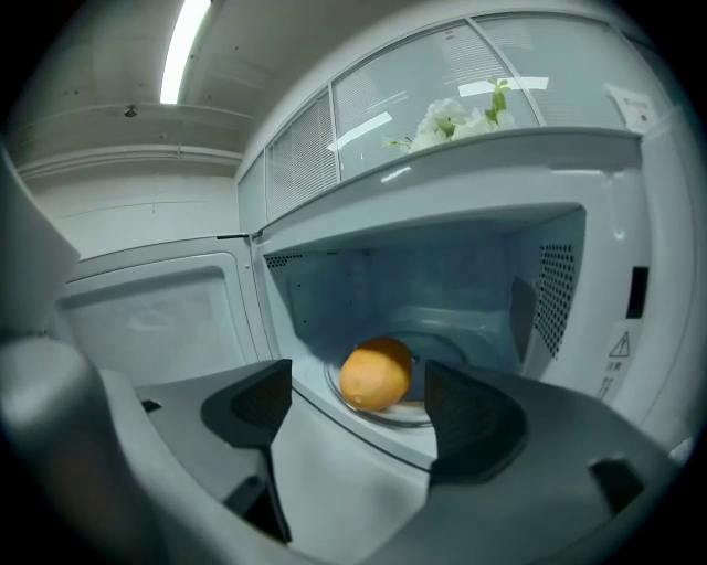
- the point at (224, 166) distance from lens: 206.0 cm
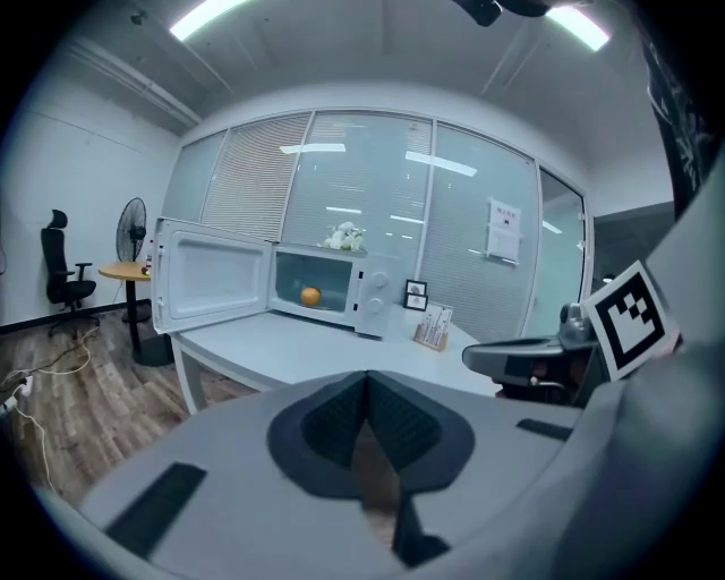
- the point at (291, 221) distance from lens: 123.1 cm
